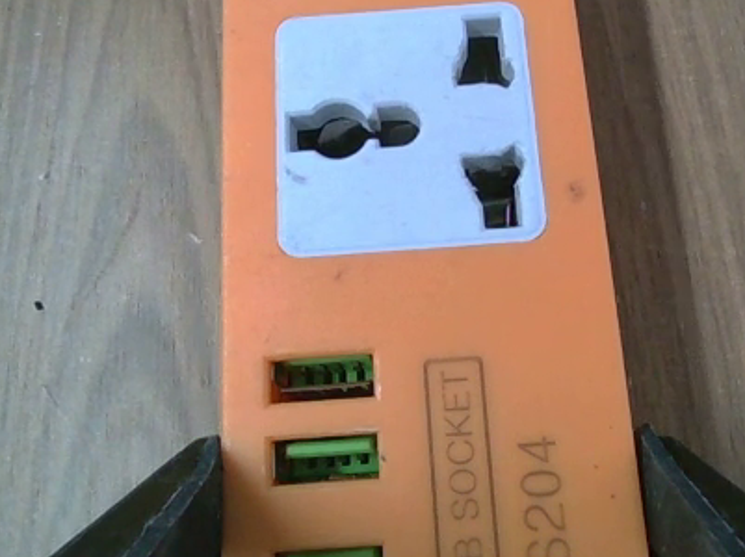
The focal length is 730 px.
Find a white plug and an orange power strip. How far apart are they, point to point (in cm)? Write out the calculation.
White plug: at (407, 136), depth ≈ 9.9 cm
Orange power strip: at (433, 515), depth ≈ 8.3 cm
Offset across the image ≈ 4.6 cm
Depth offset = 9.9 − 8.3 = 1.6 cm
Straight-line distance = √(offset across the image² + depth offset²) = √(4.6² + 1.6²) = 4.9 cm
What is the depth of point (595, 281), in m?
0.09
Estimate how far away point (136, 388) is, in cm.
11.9
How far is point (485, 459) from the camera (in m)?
0.09
